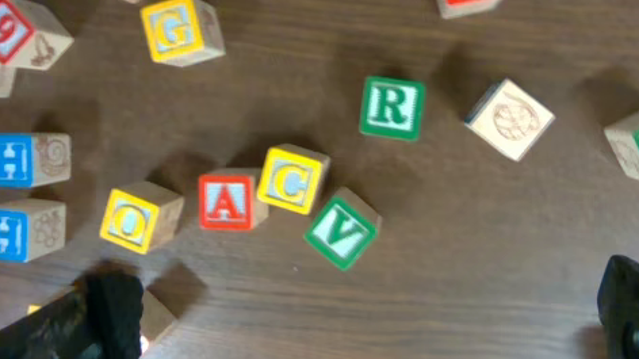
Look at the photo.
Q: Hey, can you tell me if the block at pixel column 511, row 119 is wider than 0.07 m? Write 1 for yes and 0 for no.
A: 0
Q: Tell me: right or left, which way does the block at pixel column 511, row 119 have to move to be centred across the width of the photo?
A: left
